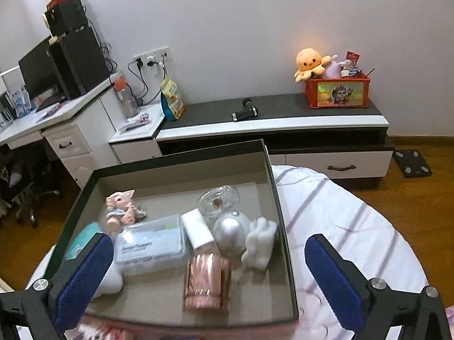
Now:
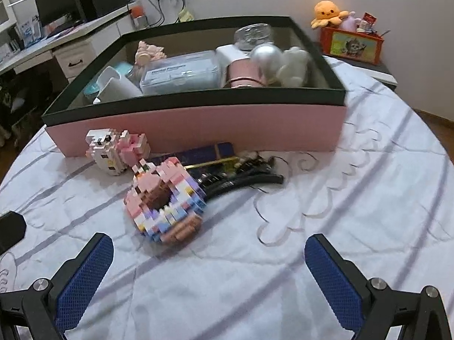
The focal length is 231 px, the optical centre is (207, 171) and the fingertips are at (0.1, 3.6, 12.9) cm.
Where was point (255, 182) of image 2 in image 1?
out of view
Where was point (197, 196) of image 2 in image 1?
out of view
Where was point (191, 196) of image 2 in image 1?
out of view
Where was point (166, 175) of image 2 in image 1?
out of view
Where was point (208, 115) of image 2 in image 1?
[172, 332]
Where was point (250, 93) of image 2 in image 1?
[208, 318]
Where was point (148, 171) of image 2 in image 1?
out of view
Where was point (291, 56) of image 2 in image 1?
[256, 241]
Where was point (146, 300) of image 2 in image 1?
out of view
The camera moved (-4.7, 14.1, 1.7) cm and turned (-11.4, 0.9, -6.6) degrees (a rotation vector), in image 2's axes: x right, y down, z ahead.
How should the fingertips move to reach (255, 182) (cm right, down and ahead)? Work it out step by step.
In image 1: out of view, so can't triangulate
Depth by eye: about 16.7 cm
Right of the camera = (x - centre x) * depth / focal length = (255 - 207) * 16.7 / 231 = 3.5 cm
Down from the camera = (y - centre y) * depth / focal length = (182 - 171) * 16.7 / 231 = 0.8 cm
From the fingertips = (right, down, depth) - fingertips = (3.5, 0.8, 16.7) - (0.1, 3.6, 12.9) = (3.4, -2.8, 3.8) cm
Between the fingers? no
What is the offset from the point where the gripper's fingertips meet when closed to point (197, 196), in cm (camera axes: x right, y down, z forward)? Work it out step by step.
In image 1: out of view, so can't triangulate
Depth by eye: about 14.0 cm
Right of the camera = (x - centre x) * depth / focal length = (197 - 207) * 14.0 / 231 = -0.6 cm
Down from the camera = (y - centre y) * depth / focal length = (196 - 171) * 14.0 / 231 = 1.5 cm
From the fingertips = (right, down, depth) - fingertips = (-0.6, 1.5, 14.0) - (0.1, 3.6, 12.9) = (-0.7, -2.1, 1.1) cm
Between the fingers? no
